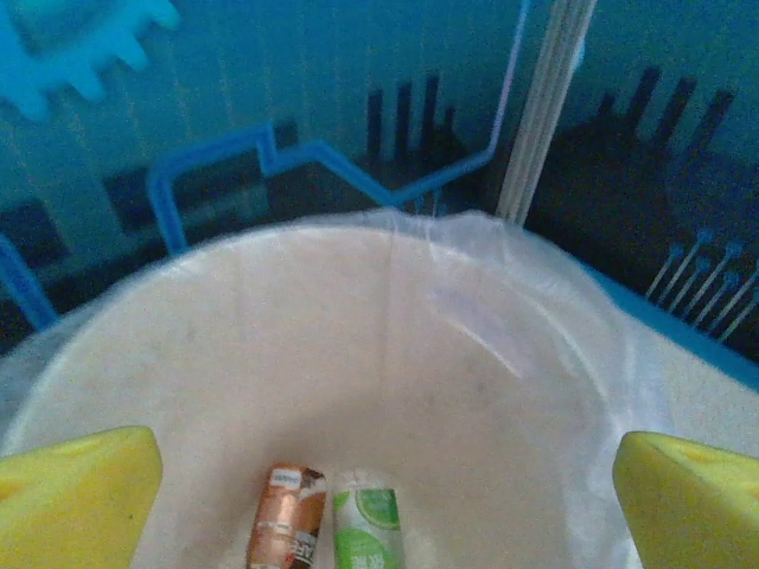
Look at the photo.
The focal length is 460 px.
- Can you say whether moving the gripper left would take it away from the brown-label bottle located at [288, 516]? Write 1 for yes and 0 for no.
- 0
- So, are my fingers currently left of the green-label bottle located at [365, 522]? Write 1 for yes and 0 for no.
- 0
